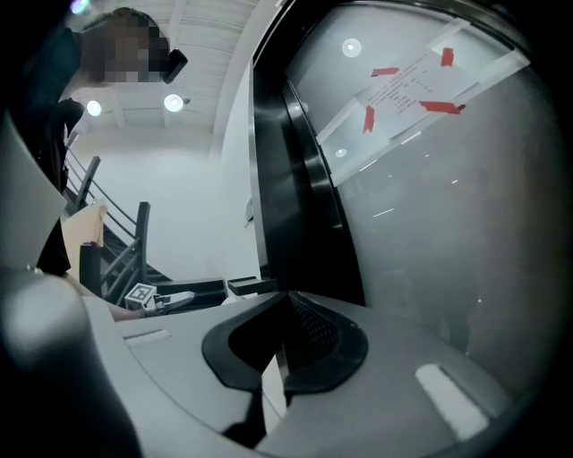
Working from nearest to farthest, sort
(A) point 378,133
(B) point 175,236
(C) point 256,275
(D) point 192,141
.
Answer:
(A) point 378,133, (C) point 256,275, (B) point 175,236, (D) point 192,141

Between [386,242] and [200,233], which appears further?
[200,233]

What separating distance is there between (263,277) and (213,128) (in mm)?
5654

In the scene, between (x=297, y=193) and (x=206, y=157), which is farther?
(x=206, y=157)

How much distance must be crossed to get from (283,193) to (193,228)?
346.2 centimetres

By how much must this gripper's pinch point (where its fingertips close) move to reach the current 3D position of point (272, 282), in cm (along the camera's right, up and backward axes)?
(-2.6, -7.7, -18.5)

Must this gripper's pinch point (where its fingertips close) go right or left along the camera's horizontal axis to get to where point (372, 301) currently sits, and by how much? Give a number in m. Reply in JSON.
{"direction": "right", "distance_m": 0.246}

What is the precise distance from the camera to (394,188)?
272mm

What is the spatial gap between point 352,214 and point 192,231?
362.8 cm

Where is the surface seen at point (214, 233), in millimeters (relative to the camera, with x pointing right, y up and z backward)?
(-1844, -223, -3185)

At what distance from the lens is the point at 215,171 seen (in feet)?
12.037

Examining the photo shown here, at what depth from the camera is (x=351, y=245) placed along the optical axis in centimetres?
37.7

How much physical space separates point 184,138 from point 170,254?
3754 millimetres

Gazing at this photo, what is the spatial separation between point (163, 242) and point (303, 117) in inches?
147.90

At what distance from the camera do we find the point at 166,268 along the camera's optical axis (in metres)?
2.458

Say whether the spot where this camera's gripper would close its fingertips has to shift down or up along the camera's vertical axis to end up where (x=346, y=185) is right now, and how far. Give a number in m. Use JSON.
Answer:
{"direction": "up", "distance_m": 0.177}

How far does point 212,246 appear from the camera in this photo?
309.7 cm

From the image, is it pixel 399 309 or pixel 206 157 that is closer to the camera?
pixel 399 309

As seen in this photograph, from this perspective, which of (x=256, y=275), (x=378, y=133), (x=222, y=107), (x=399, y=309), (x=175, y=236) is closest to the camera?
(x=399, y=309)

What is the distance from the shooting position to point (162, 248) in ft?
8.241

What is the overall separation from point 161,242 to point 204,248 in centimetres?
108.4

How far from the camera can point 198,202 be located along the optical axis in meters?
3.204

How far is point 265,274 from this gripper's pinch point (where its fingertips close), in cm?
25.0

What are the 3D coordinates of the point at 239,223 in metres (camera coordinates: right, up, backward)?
(-0.314, 0.013, -0.861)

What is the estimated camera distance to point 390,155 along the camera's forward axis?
0.882 ft

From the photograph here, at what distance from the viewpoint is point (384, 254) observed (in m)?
0.298

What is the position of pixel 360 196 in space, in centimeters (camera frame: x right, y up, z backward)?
(21.0, 8.3, -35.6)
